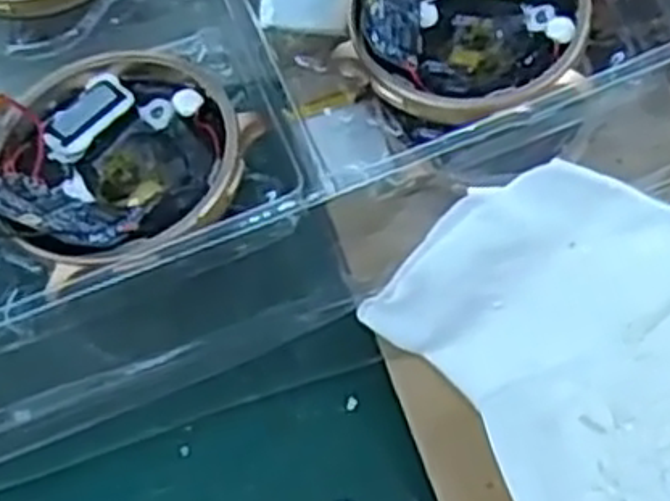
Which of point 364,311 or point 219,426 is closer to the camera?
point 364,311

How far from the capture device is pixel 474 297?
0.18 metres

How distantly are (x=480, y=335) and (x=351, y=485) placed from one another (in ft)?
0.13

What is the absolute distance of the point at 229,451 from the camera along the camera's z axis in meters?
0.20

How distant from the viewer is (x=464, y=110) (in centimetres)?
18.0

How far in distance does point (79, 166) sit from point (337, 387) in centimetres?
6.5

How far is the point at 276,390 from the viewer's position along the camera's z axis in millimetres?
204

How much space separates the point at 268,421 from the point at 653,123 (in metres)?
0.10

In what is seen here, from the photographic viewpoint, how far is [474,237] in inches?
6.80

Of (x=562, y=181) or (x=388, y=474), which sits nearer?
(x=562, y=181)

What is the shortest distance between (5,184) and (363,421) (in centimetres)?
8.0

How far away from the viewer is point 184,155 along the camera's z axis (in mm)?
189

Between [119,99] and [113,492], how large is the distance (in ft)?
0.25

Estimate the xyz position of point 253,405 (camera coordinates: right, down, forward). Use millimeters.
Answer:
(-16, 30, 204)

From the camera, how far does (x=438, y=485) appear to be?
0.19m

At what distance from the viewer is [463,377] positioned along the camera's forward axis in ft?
0.62

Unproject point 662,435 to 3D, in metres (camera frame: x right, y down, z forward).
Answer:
(0.058, 0.033, 0.179)

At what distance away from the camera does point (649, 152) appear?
0.679 ft

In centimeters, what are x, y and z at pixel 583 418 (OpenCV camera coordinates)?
(4.4, 3.0, 17.9)

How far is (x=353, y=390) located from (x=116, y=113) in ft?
0.23
